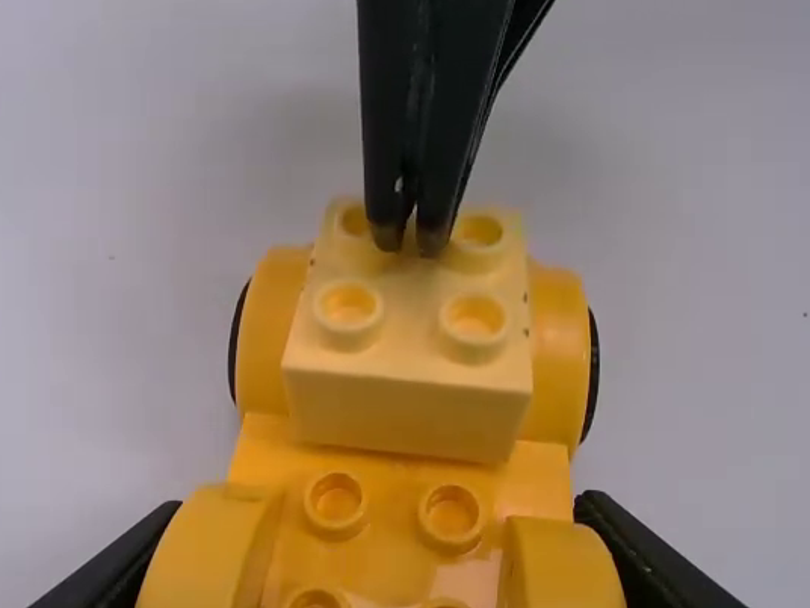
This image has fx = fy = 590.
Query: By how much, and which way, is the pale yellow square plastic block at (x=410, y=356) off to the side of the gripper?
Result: Right: 0.4cm.
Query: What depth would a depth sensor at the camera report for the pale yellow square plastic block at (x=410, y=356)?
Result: 7.9cm.
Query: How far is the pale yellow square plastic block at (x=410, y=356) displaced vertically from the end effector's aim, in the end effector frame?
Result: Up: 3.3cm.
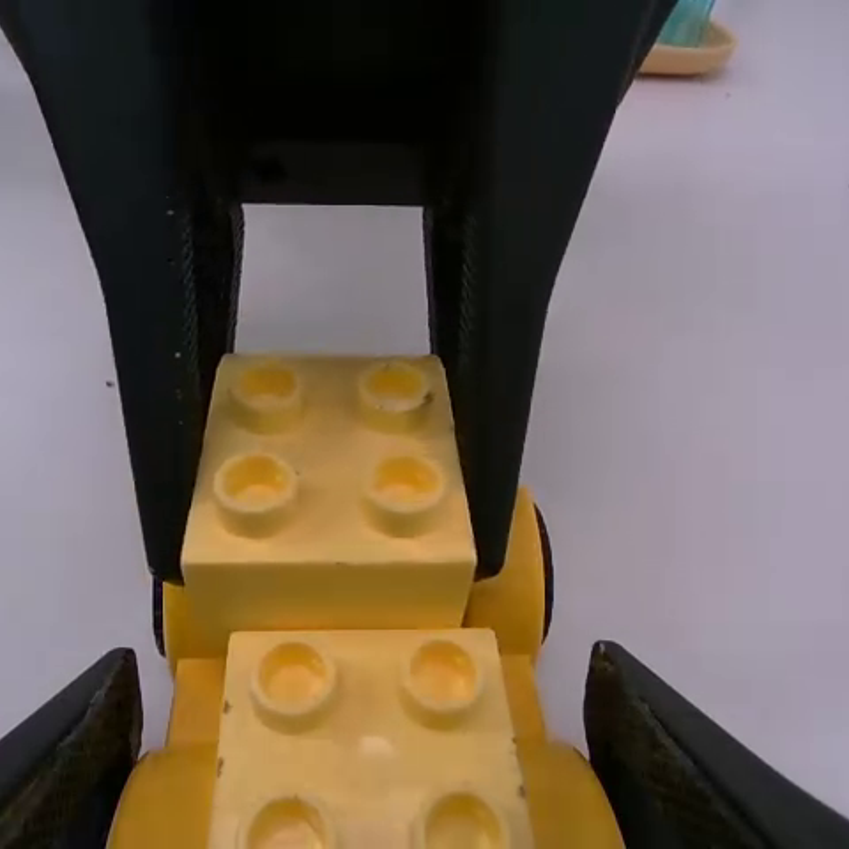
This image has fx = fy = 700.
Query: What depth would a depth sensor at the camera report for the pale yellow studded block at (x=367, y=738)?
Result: 7.0cm.
